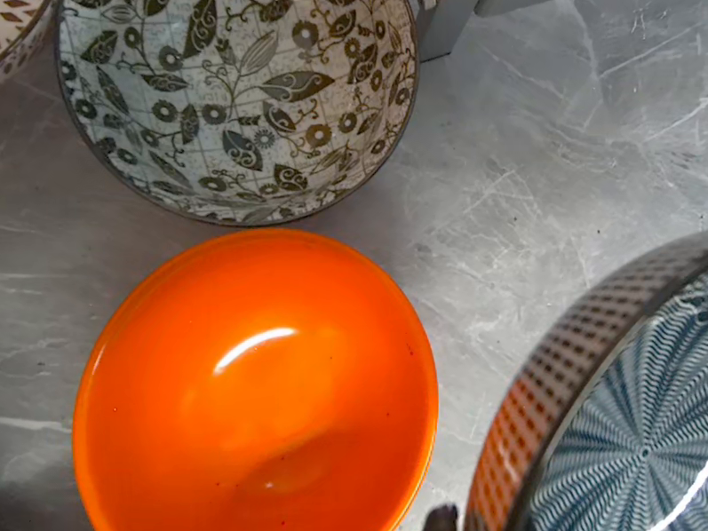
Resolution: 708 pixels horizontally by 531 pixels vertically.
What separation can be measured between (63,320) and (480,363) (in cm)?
16.7

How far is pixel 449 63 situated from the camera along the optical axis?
0.275 m

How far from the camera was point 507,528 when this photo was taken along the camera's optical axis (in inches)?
2.85

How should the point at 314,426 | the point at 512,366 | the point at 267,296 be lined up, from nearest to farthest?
1. the point at 267,296
2. the point at 314,426
3. the point at 512,366

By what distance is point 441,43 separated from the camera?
0.254 meters

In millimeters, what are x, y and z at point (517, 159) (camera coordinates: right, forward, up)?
(79, 275, 48)

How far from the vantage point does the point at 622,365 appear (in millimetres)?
115

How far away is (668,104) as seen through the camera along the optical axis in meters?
0.282

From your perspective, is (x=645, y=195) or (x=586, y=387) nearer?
(x=586, y=387)

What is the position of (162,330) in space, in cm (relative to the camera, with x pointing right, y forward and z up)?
(-6.0, 22.0, -1.9)

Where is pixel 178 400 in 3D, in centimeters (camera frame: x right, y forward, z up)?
(-5.8, 23.5, -4.3)

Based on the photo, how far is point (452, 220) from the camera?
0.272m

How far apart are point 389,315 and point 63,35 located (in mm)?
135

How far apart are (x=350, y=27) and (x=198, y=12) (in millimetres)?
59

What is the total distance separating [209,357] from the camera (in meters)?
0.239

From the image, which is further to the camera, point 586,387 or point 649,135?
point 649,135

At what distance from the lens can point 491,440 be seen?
0.274 ft

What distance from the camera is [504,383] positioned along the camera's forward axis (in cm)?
27.2

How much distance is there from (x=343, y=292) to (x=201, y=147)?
8.0cm

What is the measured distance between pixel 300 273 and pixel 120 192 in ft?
0.294

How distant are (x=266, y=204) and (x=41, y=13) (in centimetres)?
8.7

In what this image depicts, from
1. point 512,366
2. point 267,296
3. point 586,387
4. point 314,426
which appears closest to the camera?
point 586,387
